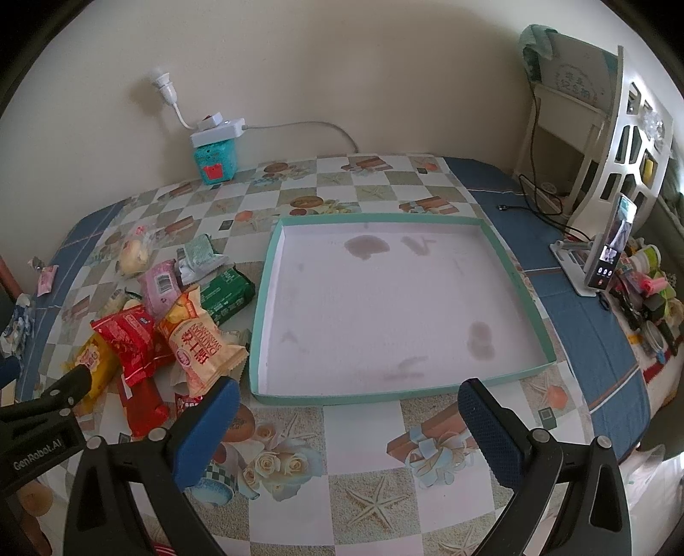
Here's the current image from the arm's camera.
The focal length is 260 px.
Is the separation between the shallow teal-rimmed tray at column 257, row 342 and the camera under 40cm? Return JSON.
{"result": true}
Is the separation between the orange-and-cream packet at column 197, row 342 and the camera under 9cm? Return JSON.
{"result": false}
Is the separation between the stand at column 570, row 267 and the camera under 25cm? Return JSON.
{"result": false}
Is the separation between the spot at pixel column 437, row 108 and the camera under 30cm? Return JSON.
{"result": false}
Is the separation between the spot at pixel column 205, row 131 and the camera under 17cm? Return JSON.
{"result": false}
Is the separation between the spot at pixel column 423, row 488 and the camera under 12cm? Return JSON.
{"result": false}
